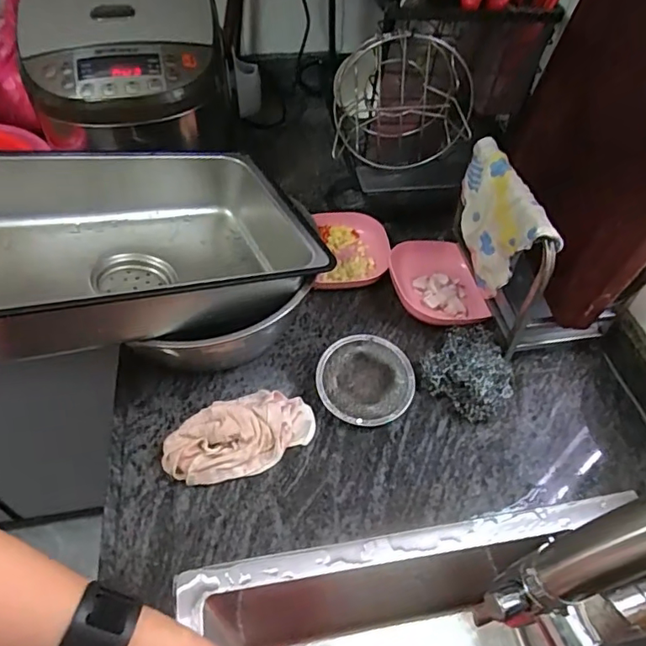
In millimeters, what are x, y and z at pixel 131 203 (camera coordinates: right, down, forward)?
(-231, -144, 628)

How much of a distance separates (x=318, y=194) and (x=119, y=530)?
1.935 feet

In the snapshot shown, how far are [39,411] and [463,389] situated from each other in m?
0.802

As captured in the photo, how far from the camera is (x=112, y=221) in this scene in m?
0.625

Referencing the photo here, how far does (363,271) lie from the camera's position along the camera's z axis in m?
0.708

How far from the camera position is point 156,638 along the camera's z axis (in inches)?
12.28

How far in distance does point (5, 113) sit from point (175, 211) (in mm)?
543

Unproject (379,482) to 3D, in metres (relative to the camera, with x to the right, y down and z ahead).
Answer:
(0.058, 0.162, 0.528)

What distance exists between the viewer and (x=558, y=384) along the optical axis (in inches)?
24.23

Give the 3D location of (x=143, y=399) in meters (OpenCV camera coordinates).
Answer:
(-0.202, 0.087, 0.584)

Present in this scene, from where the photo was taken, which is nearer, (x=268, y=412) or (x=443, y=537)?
(x=443, y=537)

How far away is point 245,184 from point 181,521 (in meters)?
0.417

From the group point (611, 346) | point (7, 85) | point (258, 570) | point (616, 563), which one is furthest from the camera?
point (7, 85)

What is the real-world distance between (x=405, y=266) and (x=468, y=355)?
164mm

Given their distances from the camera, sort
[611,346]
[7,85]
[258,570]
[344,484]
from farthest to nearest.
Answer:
1. [7,85]
2. [611,346]
3. [344,484]
4. [258,570]

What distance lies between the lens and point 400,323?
0.665 metres

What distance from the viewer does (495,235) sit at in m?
0.597

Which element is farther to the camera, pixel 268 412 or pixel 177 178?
pixel 177 178

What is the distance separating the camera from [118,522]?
0.493 metres

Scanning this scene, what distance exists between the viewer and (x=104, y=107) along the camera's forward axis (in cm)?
64.1

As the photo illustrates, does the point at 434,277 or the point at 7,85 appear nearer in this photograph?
the point at 434,277

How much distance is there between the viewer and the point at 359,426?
1.853 ft

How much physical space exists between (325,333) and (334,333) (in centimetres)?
1.2
